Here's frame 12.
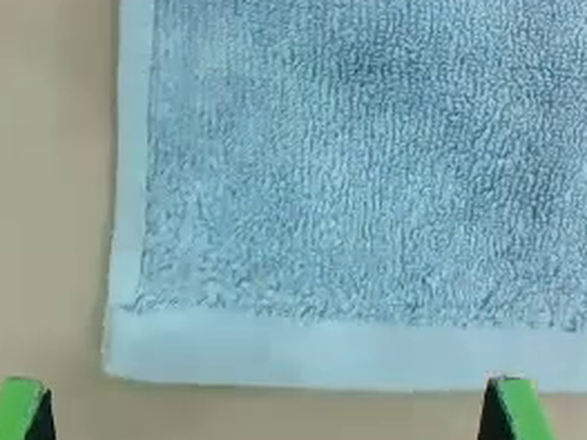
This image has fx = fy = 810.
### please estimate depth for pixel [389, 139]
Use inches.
7.1

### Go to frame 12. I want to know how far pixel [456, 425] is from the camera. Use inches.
8.3

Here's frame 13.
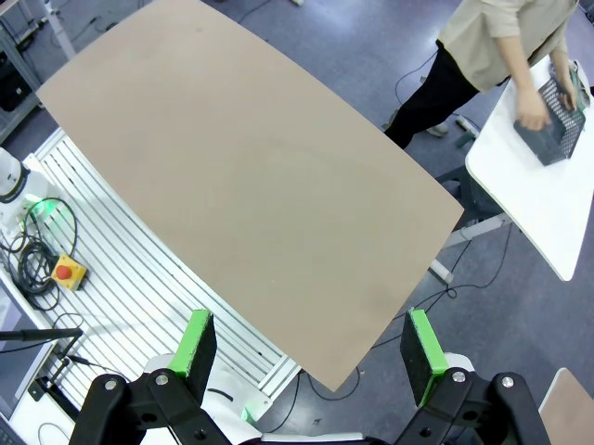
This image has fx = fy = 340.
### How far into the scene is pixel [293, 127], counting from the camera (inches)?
32.9

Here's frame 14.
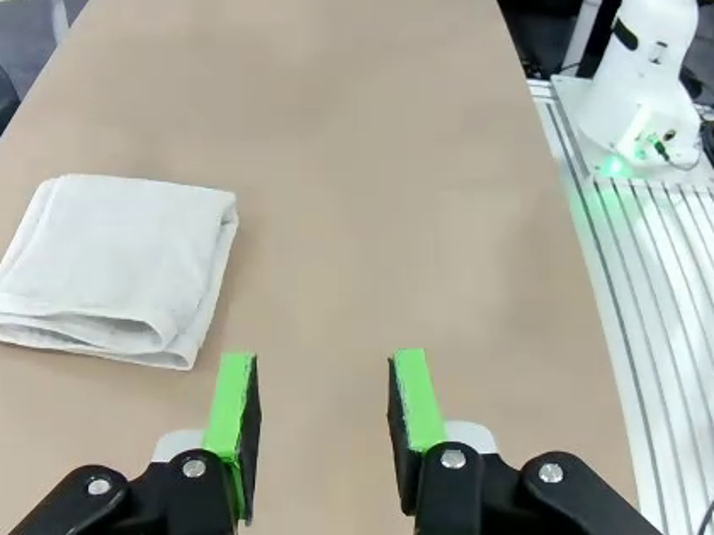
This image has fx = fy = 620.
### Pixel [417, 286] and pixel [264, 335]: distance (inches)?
5.3

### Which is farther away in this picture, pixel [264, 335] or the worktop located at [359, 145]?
worktop located at [359, 145]

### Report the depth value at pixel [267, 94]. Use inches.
25.9

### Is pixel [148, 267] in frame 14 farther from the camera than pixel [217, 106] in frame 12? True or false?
True

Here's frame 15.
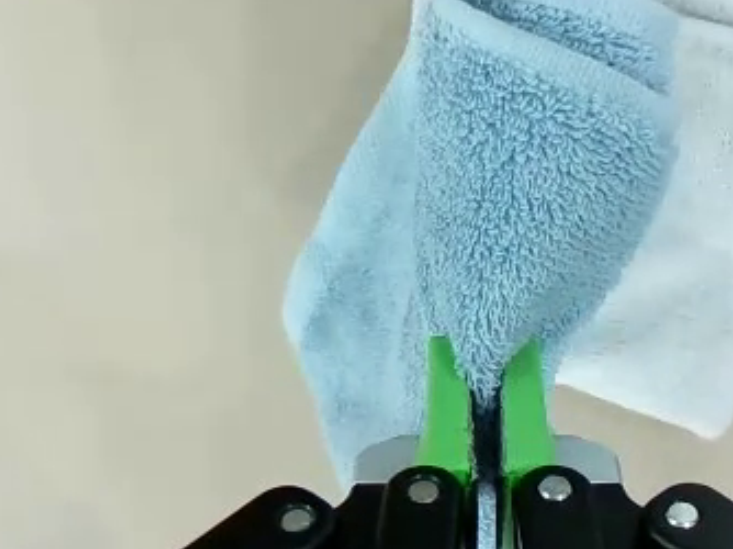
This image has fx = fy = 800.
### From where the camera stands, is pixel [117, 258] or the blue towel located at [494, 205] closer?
blue towel located at [494, 205]

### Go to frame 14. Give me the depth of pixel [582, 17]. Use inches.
77.1

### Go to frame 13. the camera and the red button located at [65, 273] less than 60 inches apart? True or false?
True

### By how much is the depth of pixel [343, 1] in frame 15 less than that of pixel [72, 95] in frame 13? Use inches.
17.0

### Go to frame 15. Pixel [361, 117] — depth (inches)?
13.7

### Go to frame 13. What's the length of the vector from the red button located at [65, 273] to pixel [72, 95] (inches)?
19.8

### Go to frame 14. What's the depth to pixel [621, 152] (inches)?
32.9

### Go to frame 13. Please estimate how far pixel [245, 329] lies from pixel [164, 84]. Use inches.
27.3

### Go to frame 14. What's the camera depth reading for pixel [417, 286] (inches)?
20.2

